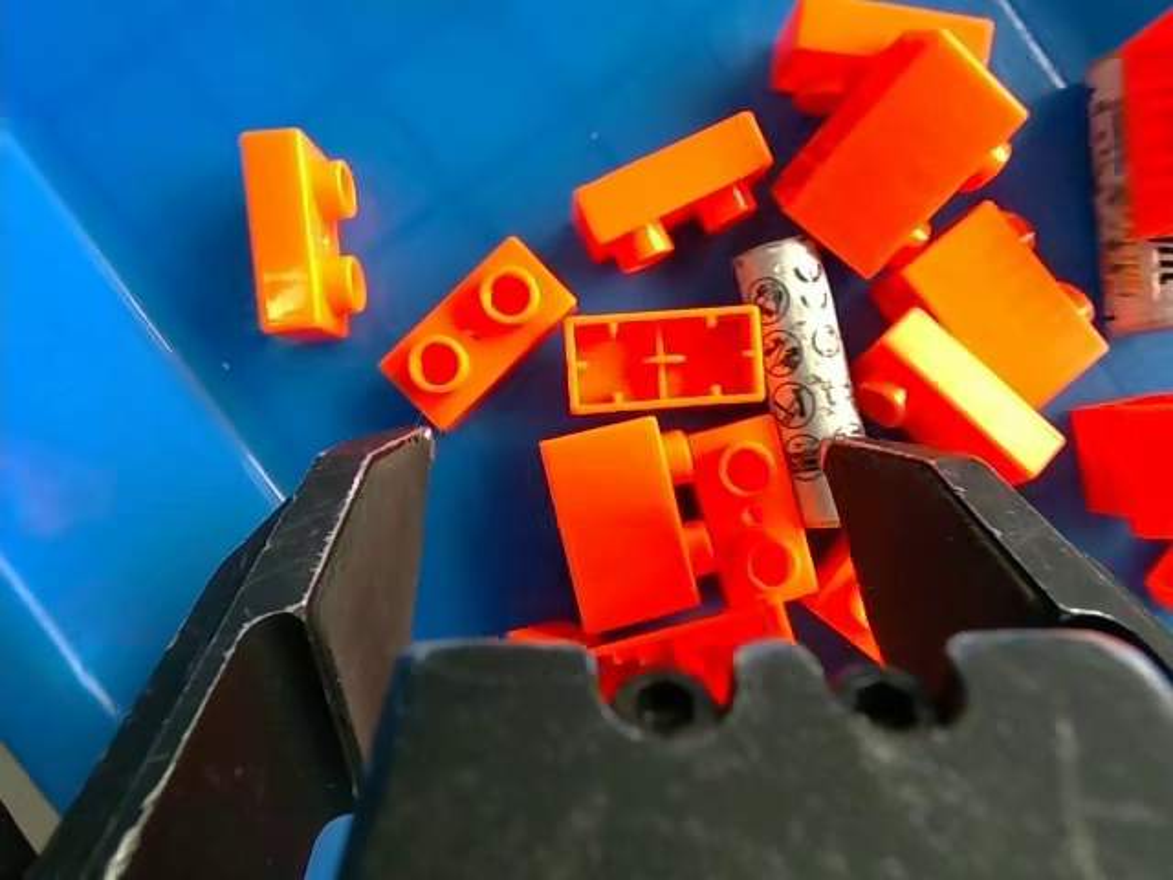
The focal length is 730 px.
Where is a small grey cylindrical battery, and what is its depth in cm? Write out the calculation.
Pixel: (779, 274)
Edges: (768, 393), (848, 373)
Size in pixels = sqrt((848 - 768)**2 + (393 - 373)**2) = 82 px
Real size ~ 1.3 cm
Distance from the camera = focal length * real size / size in pixels = 730 * 1.3 / 82 = 11.6 cm
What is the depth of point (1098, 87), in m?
0.12
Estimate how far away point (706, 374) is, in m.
0.12
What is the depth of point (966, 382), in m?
0.11
